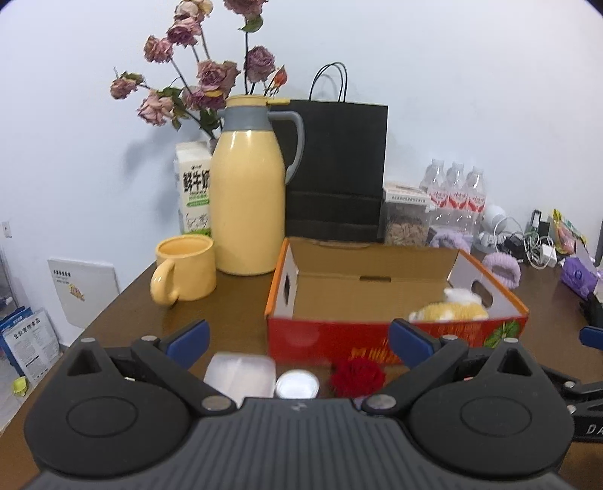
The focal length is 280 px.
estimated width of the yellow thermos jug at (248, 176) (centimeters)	13.1
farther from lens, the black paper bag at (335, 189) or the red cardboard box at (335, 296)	black paper bag
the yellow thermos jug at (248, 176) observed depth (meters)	0.440
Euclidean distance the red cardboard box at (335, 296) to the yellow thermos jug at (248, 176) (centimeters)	24.0
